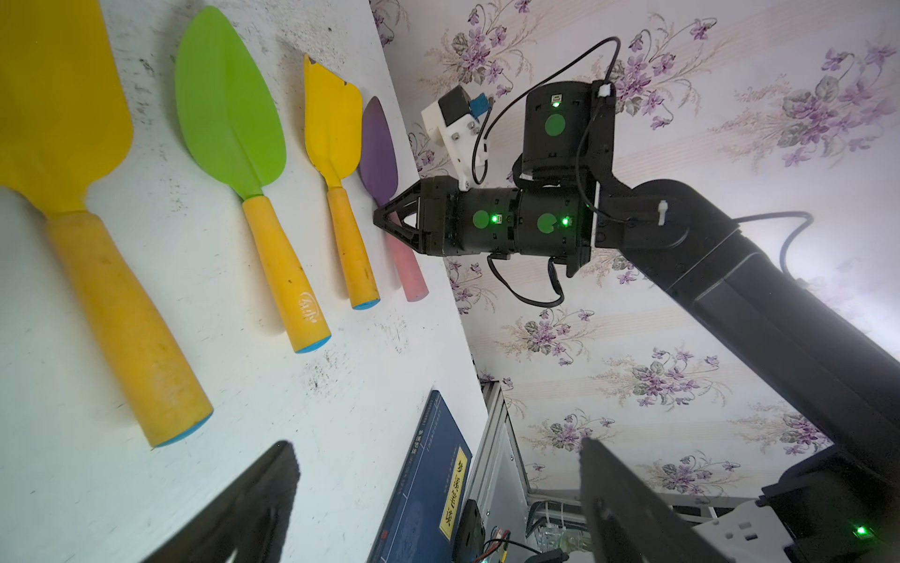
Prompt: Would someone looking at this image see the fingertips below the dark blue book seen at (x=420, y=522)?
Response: No

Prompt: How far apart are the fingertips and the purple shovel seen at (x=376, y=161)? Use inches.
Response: 12.7 inches

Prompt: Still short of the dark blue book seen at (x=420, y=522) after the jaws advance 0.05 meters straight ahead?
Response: Yes

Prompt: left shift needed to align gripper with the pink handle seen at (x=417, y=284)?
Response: Yes

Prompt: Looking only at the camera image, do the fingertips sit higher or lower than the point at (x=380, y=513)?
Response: Higher

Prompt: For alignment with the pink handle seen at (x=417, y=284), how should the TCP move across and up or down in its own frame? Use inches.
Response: Left by 1.2 inches; down by 3.1 inches

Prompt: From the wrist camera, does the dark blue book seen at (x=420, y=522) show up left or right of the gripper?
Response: Left

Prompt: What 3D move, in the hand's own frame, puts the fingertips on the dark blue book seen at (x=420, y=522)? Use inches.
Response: Left by 1.0 inches; down by 10.8 inches; forward by 4.9 inches

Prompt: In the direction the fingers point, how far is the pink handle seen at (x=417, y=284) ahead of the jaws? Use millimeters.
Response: 254 millimeters

